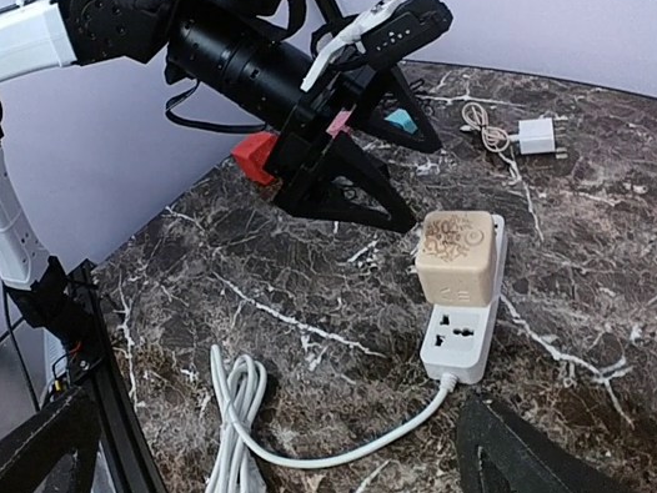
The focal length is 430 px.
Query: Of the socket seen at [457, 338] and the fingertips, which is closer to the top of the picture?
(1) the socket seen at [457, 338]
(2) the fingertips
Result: 1
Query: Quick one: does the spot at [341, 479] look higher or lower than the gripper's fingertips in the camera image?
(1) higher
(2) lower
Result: 2
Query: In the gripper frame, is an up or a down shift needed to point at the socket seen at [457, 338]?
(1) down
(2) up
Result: 1
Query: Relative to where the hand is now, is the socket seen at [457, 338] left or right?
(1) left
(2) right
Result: 2
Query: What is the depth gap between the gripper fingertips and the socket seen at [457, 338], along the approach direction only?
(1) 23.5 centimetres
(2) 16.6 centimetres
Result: 2
